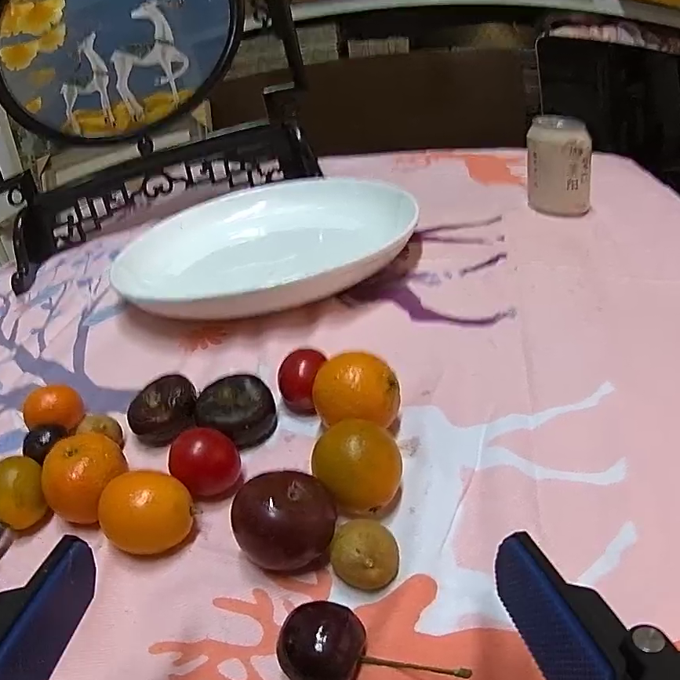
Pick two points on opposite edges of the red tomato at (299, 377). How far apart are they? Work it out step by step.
True span ≈ 3.3 cm
Opposite edges: (292, 411), (306, 348)
Span in pixels = √((306 - 292)² + (411 - 348)²) = 65 px
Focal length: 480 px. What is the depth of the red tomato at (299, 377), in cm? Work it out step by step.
Distance = focal length · true span / span in pixels = 480 · 3.3 / 65 = 24.4 cm
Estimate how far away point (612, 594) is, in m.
0.14
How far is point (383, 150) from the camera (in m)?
1.10
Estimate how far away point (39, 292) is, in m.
0.48
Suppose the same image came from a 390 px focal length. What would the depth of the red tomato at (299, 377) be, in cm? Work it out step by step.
Distance = focal length · true span / span in pixels = 390 · 3.3 / 65 = 19.8 cm
